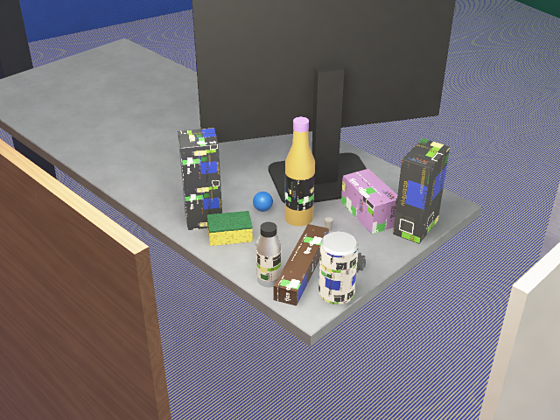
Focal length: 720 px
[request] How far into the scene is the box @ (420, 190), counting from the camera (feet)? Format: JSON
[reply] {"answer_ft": 4.5}
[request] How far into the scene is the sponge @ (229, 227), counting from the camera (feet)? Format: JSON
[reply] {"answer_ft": 4.7}
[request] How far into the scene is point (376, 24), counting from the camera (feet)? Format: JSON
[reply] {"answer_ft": 4.7}
